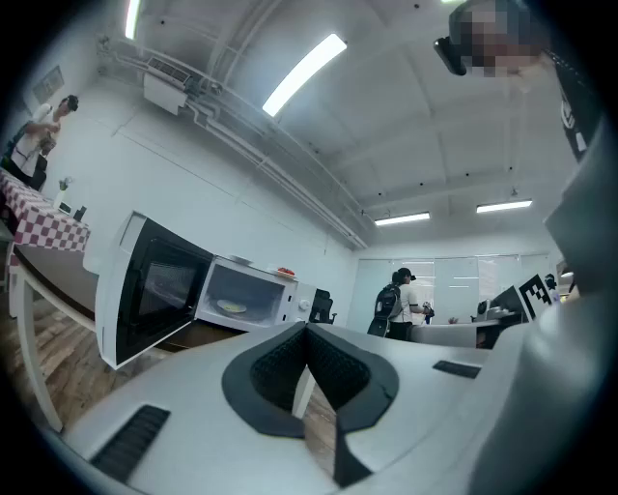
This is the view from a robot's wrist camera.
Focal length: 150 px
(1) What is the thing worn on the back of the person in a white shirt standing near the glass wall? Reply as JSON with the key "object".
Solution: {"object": "backpack"}
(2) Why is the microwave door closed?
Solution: It isn't closed; the door is open.
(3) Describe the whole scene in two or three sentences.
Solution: A wide fisheye view shows a bright white room with long ceiling lights and exposed pipes, with the dark jaws of a gripper in the foreground. An open appliance stands on a table, near another table with a checkered cloth. Several people are around the room, including one leaning in at the top right.
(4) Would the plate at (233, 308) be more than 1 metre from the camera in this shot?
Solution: No
